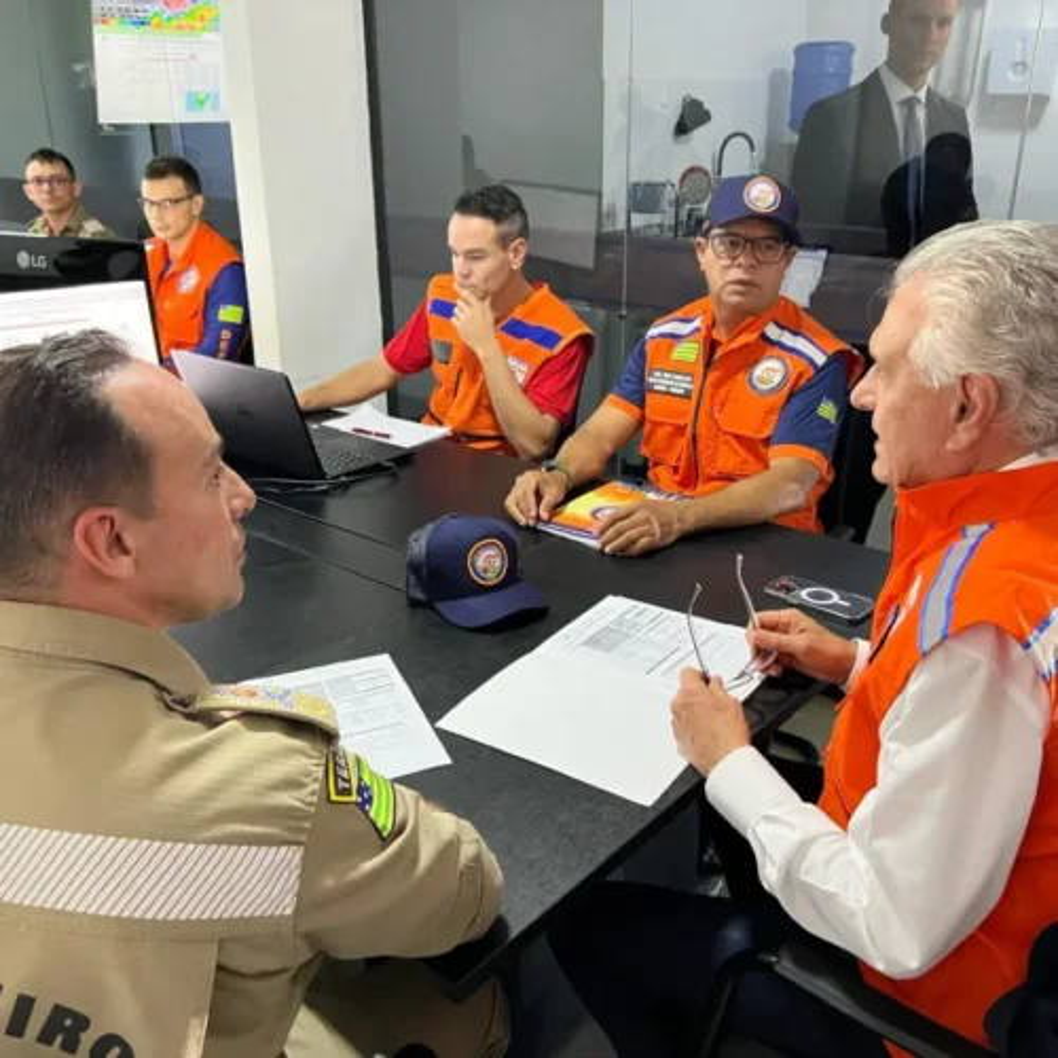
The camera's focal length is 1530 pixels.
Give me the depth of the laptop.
2.60 m
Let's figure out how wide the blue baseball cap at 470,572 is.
0.16 m
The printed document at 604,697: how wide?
0.24 m
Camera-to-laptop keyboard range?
2.74 m
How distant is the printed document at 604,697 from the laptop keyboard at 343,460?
0.97 m
